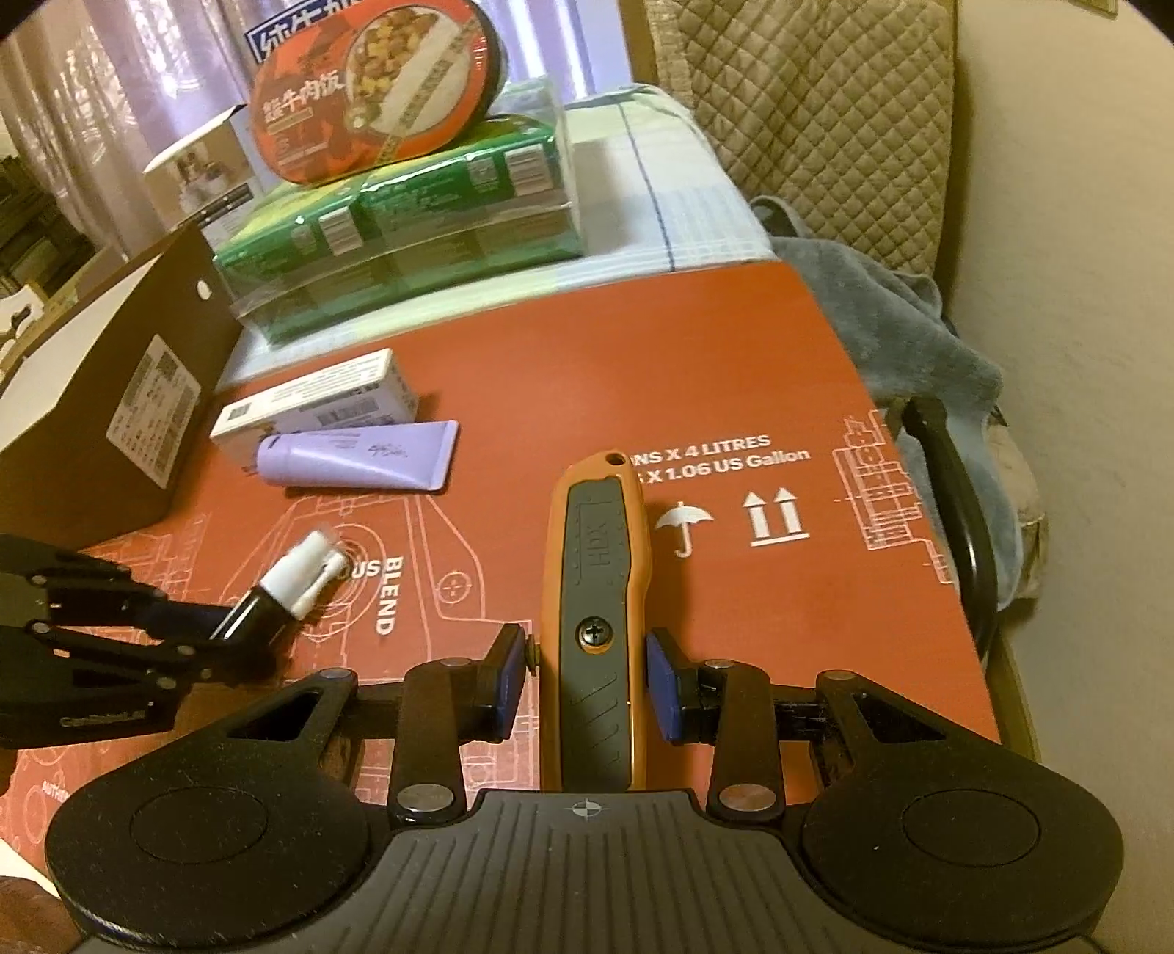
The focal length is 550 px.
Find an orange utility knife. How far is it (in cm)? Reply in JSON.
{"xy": [596, 571], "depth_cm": 15.0}
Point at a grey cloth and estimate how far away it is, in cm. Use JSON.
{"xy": [886, 316], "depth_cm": 52.4}
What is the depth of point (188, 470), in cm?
32.1
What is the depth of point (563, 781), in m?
0.12
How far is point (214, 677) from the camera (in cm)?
18.0
